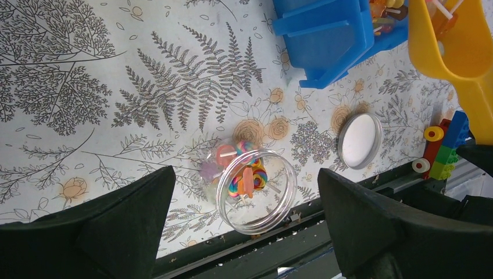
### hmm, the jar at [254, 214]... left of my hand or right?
right

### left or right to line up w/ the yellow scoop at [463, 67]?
right

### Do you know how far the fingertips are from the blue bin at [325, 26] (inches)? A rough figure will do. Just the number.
5

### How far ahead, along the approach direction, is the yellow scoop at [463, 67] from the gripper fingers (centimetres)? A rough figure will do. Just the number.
10

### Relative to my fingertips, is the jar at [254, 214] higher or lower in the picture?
lower

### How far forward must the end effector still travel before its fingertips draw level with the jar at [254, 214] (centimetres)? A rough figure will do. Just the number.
5

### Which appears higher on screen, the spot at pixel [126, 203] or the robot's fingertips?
the robot's fingertips

